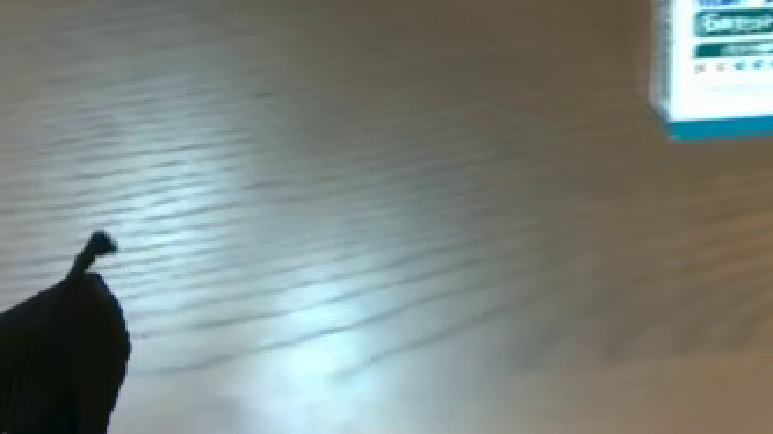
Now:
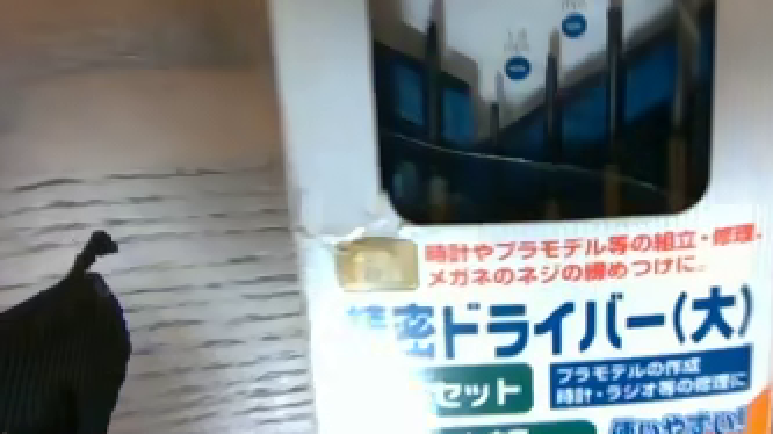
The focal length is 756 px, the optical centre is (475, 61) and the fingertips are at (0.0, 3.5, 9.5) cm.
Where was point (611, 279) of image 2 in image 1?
out of view
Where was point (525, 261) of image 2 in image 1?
out of view
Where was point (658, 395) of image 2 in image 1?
out of view
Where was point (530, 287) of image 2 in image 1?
out of view
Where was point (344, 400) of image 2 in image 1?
[692, 27]
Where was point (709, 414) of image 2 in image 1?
out of view
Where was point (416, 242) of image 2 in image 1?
out of view
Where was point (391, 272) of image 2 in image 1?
out of view
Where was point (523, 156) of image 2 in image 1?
out of view
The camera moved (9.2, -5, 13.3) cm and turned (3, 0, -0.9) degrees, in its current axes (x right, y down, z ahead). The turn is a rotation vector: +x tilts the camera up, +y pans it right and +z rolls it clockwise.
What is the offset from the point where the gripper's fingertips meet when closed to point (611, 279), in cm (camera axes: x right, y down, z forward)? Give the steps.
In image 1: out of view, so can't triangulate
Estimated depth ≈ 11.3 cm
Right of the camera = (x - centre x) · depth / focal length = (611 - 475) · 11.3 / 756 = 2.0 cm
Down from the camera = (y - centre y) · depth / focal length = (279 - 61) · 11.3 / 756 = 3.3 cm
Offset = (right, down, depth) - fingertips = (2.0, 3.3, 11.3) - (0.0, 3.5, 9.5) = (2.0, -0.2, 1.8) cm
Would closing now pinch that exact spot? no
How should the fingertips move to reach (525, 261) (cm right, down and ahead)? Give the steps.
In image 1: out of view, so can't triangulate
Estimated depth ≈ 11.3 cm
Right of the camera = (x - centre x) · depth / focal length = (525 - 475) · 11.3 / 756 = 0.7 cm
Down from the camera = (y - centre y) · depth / focal length = (261 - 61) · 11.3 / 756 = 3.0 cm
Offset = (right, down, depth) - fingertips = (0.7, 3.0, 11.3) - (0.0, 3.5, 9.5) = (0.7, -0.5, 1.8) cm
Would closing now pinch that exact spot? no
